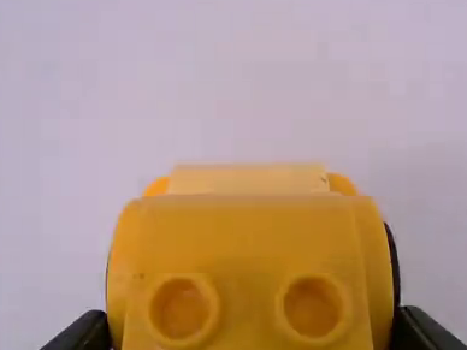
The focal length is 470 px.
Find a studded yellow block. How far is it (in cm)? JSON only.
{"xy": [246, 320], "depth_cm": 7.0}
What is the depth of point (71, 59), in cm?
19.7
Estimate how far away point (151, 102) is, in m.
0.193
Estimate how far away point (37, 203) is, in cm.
18.5
